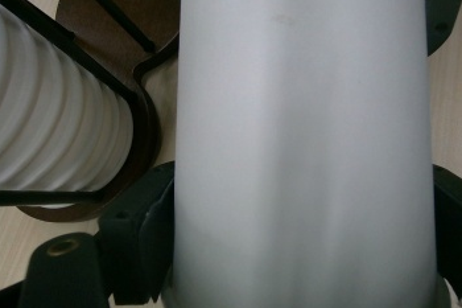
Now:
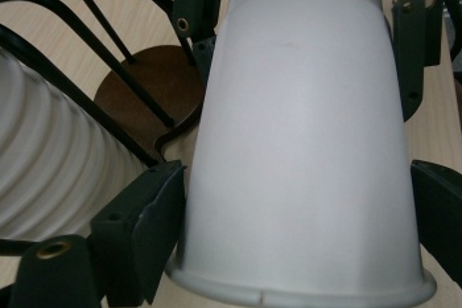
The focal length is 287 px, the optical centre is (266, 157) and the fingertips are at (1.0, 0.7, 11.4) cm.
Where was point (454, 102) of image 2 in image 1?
out of view
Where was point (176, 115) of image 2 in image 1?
[157, 38]
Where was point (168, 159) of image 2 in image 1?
[150, 92]
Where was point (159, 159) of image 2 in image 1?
[138, 91]
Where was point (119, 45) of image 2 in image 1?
out of view
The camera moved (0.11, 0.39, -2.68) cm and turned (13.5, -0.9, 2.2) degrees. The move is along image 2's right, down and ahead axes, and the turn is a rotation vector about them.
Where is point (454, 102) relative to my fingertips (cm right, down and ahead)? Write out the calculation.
Same point in image 1: out of view, so can't triangulate
Depth by eye ≈ 21.1 cm
Right of the camera = (x - centre x) · depth / focal length = (454 - 266) · 21.1 / 287 = 13.8 cm
Down from the camera = (y - centre y) · depth / focal length = (102 - 157) · 21.1 / 287 = -4.0 cm
From the fingertips = (right, down, depth) - fingertips = (13.8, -4.0, 21.1) - (1.0, 0.7, 11.4) = (12.8, -4.7, 9.7) cm
Between the fingers? no
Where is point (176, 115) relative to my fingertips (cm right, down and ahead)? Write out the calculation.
Same point in image 1: (157, 38)
Lens distortion: small
With the camera's turn undone = (157, 38) rotated by (-13.5, 0.9, -2.2) degrees = (166, 116)
Parallax in x = 166 - 176 = -10 px
Pixels from centre = 166 - 266 = -100 px
Depth = (focal length · move right - pixels from centre · move ahead) / parallax = (287 · 0.11 - (-100) · (-2.68)) / (-10) = (31.57 - 268) / (-10) = -236.43 / (-10) = 23.6 cm
Right of the camera = (x - centre x) · depth / focal length = (176 - 266) · 23.6 / 287 = -7.4 cm
Down from the camera = (y - centre y) · depth / focal length = (115 - 157) · 23.6 / 287 = -3.5 cm
From the fingertips = (right, down, depth) - fingertips = (-7.4, -3.5, 23.6) - (1.0, 0.7, 11.4) = (-8.4, -4.2, 12.2) cm
Between the fingers? no
